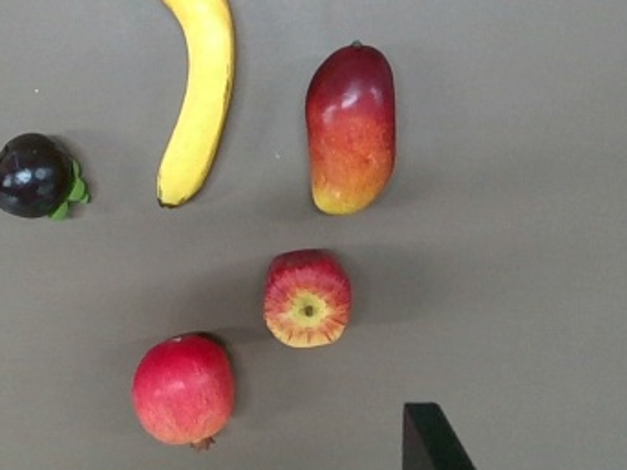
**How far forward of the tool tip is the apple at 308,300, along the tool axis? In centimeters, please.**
Something like 32.8 cm.

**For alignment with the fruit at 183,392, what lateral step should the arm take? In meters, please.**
From here, 0.033 m to the left.

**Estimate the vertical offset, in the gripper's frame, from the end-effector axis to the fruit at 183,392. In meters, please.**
It's 0.139 m down in the gripper's frame.

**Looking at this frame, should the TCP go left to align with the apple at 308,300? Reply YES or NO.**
NO

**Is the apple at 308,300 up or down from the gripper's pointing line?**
The gripper should go down.

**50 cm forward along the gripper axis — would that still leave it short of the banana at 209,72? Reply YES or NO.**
NO

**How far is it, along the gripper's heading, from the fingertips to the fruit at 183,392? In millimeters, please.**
Estimated 335 mm.

